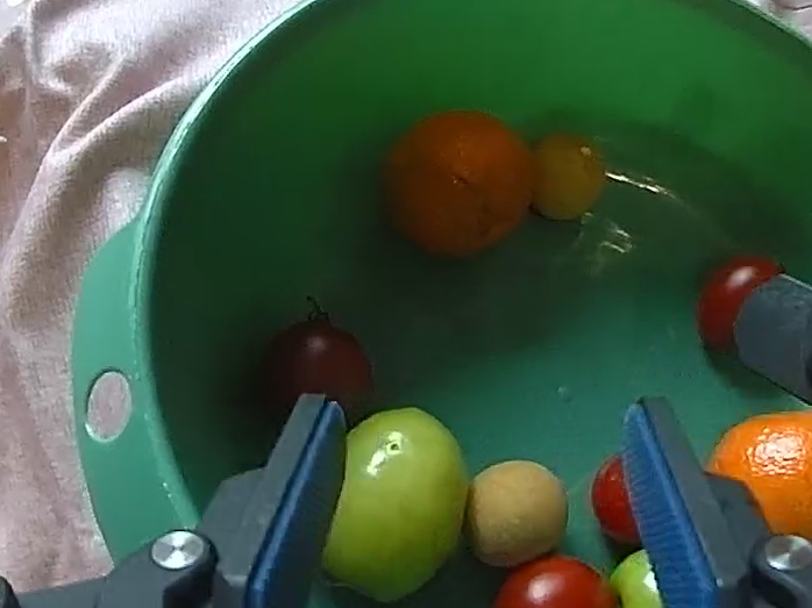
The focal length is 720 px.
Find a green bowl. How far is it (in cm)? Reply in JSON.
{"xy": [119, 314], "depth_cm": 11.0}
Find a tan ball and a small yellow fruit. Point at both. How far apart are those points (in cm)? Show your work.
Tan ball: pixel (515, 513), depth ≈ 16.0 cm
Small yellow fruit: pixel (565, 172), depth ≈ 21.9 cm
Gap across the image ≈ 8.7 cm
Depth gap = 21.9 − 16.0 = 5.9 cm
Total distance = √(gap across the image² + depth gap²) = √(8.7² + 5.9²) = 10.5 cm
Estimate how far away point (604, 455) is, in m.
0.195
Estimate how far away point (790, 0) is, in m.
0.357
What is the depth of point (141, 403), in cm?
10.1
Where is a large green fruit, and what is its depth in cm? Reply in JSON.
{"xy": [399, 503], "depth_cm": 14.7}
